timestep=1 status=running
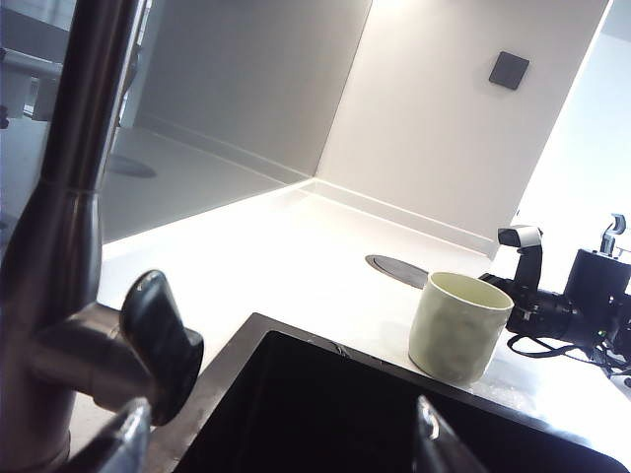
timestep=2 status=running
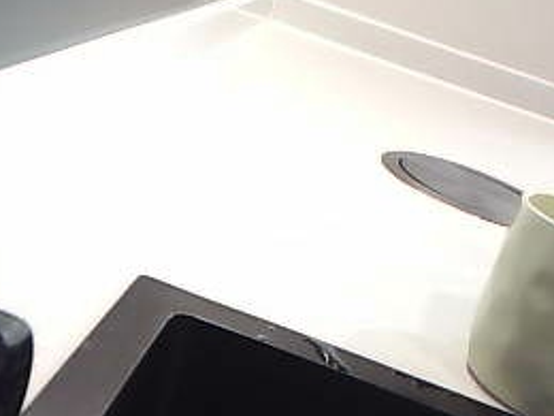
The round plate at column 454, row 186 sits 84.0 cm from the camera.
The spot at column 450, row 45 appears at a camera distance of 131.2 cm.
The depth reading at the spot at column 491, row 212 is 80.2 cm.
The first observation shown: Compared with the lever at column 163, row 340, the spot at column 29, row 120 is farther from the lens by 12.2 cm.
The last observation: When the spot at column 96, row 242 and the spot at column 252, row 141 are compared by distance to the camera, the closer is the spot at column 96, row 242.
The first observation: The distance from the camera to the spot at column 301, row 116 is 93.8 cm.
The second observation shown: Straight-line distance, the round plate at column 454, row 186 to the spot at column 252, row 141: 19.4 cm.
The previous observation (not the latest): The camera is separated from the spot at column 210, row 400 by 30.7 cm.
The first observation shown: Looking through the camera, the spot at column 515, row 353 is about 61.6 cm away.
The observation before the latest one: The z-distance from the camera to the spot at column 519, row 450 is 42.7 cm.
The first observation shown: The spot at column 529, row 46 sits 120.4 cm from the camera.
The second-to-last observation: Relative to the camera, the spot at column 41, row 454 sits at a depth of 21.1 cm.
